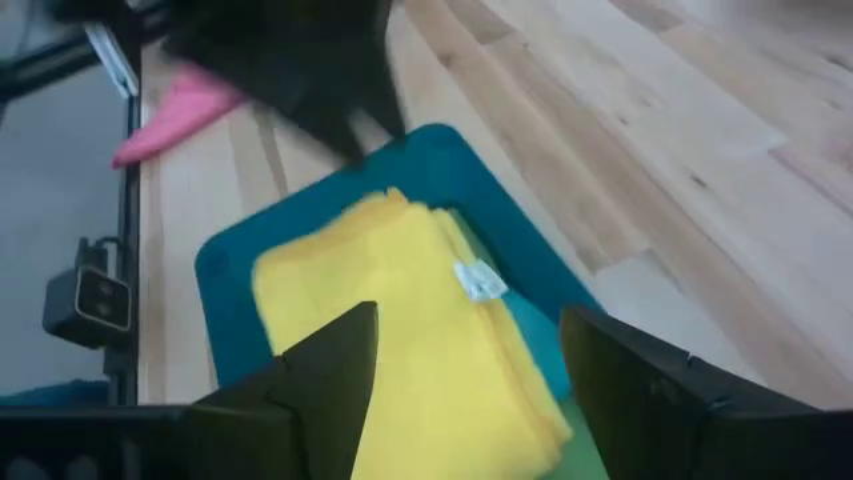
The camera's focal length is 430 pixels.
(1) gripper axis vs the white tag located at (484, 286): inside 2 cm?
Solution: no
(2) What is the forward (approach-axis) distance from the jaw tips to the white tag located at (484, 286)?
Solution: About 8.6 cm.
